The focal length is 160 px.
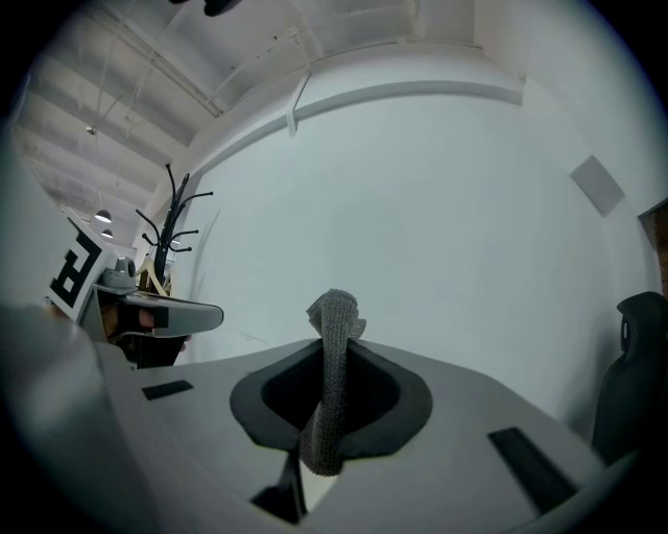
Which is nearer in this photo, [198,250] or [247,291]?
[247,291]

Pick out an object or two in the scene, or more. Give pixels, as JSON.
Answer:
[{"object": "black chair", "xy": [638, 343]}, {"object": "black branching coat stand", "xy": [172, 225]}]

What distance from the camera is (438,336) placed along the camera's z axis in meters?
0.313

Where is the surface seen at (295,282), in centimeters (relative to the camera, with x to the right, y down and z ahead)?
(-12.3, 5.6, 47.3)

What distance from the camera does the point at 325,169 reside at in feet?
1.763

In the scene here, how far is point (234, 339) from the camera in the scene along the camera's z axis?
0.516 meters

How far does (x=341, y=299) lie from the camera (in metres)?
0.102

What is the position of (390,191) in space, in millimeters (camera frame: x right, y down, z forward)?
(163, -216, 432)

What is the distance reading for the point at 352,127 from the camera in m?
0.549

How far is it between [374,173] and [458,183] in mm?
262

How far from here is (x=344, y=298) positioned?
10.3 centimetres

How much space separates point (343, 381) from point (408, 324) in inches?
12.53

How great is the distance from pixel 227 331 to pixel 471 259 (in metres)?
0.859

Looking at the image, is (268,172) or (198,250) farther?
(198,250)

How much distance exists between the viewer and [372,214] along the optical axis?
437mm

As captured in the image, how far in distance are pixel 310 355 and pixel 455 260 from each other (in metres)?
0.405

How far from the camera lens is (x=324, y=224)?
19.05 inches

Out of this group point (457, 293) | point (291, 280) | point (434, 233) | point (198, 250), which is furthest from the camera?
point (198, 250)
